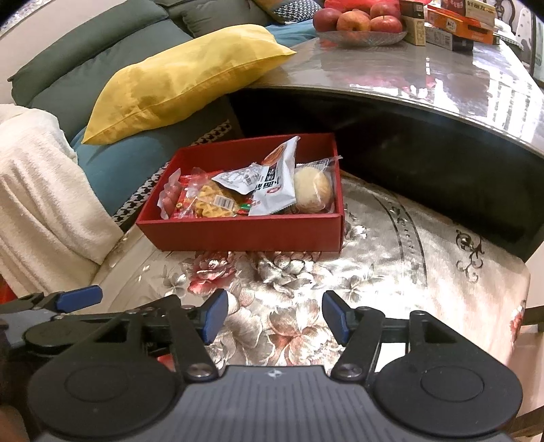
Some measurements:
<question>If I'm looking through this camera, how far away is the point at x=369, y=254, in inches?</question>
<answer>around 12.5 inches</answer>
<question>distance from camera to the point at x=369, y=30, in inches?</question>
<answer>around 15.6 inches</answer>
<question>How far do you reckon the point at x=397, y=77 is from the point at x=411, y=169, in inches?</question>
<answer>around 5.7 inches</answer>
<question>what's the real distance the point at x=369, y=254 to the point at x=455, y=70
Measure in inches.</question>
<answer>around 15.0 inches</answer>
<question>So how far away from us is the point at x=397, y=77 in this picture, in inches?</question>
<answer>around 11.6 inches</answer>
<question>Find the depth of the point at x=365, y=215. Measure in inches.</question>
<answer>around 14.3 inches</answer>
